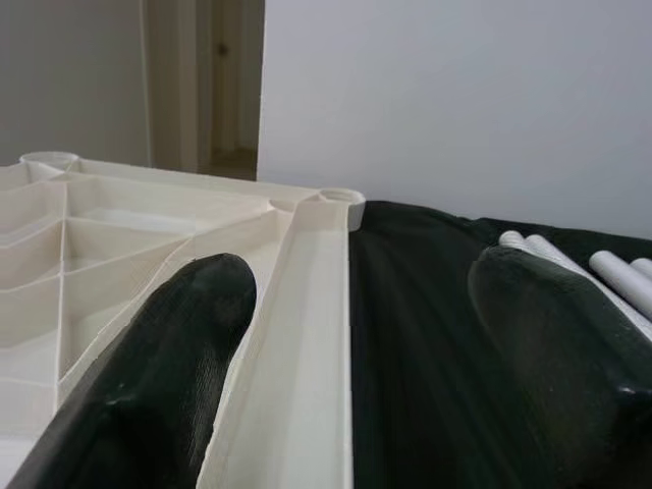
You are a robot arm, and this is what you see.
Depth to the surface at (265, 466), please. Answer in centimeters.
roughly 15.5 centimeters

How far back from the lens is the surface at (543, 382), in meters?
roughly 0.073 meters

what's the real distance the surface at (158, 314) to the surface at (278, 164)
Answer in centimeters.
roughly 50.0 centimeters

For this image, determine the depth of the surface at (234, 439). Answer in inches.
roughly 6.4 inches

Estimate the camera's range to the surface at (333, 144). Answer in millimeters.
roughly 540 millimeters

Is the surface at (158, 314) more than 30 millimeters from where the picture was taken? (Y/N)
Y

